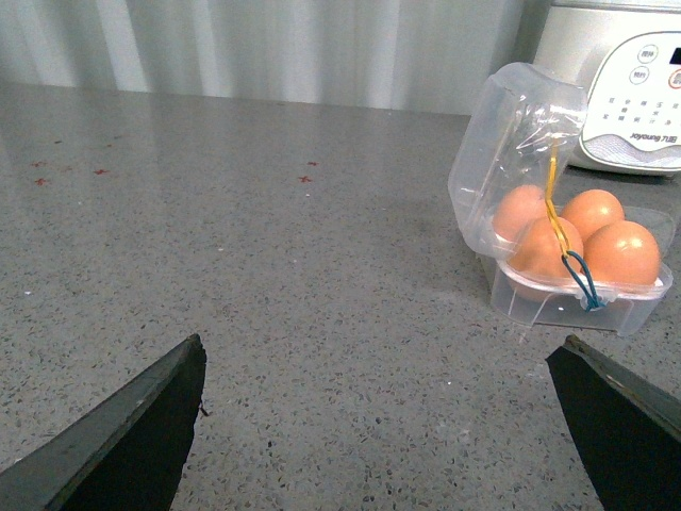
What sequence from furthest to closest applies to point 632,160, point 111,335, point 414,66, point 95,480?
point 414,66
point 632,160
point 111,335
point 95,480

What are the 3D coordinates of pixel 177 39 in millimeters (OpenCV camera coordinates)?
(-269, -366, 696)

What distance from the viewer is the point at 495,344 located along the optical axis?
246 millimetres

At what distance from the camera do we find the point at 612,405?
81mm

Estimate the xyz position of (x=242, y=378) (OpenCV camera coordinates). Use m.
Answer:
(-0.050, 0.059, 0.216)

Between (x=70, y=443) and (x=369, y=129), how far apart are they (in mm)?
600

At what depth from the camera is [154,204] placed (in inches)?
14.74

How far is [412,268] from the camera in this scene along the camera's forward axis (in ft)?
1.013

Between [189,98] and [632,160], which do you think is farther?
[189,98]

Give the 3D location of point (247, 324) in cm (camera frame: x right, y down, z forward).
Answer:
(-5.4, 3.7, 25.0)

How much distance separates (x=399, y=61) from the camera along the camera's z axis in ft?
2.259

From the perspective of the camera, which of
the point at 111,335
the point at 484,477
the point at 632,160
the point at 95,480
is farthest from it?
the point at 632,160

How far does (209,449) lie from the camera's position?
18.2 cm

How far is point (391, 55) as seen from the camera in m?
0.685

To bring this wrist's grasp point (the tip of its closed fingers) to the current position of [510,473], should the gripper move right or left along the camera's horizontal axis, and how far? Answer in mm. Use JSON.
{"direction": "right", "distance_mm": 64}

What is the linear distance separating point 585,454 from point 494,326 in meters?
0.176

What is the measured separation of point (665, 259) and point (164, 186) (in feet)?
1.458

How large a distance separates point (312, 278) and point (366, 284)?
0.037 metres

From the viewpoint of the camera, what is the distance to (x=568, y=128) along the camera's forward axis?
192mm

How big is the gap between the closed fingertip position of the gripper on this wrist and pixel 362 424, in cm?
11.0

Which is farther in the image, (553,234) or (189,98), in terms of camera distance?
(189,98)

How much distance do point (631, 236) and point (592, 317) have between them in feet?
0.169

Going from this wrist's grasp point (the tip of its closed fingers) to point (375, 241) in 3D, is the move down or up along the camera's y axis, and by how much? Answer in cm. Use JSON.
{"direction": "up", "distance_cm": 3.8}

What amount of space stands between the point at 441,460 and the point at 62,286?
249mm

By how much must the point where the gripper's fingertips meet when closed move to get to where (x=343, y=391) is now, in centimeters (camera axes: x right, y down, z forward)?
(-0.7, 4.3, 11.1)

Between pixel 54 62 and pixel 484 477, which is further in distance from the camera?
pixel 54 62

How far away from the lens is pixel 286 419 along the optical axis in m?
0.196
